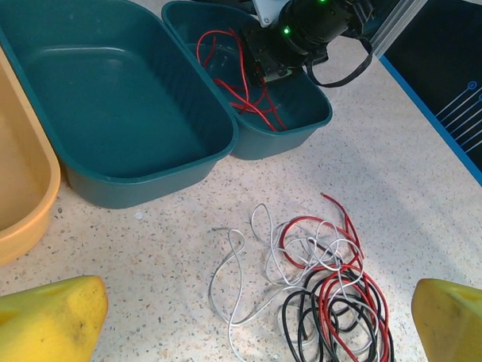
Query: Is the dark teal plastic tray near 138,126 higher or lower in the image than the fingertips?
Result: In the image, the dark teal plastic tray near 138,126 appears higher than the fingertips.
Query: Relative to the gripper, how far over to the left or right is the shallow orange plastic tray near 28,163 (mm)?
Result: Around 197 mm left.
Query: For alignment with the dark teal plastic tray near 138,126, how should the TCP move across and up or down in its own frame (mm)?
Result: It's 133 mm left and 28 mm down in the gripper's frame.
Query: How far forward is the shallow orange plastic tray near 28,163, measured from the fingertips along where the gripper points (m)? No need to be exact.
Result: Around 0.17 m to go.
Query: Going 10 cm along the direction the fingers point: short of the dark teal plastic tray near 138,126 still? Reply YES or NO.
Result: YES
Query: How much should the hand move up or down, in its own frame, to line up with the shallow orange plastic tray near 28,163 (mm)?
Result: The gripper should go 33 mm down.
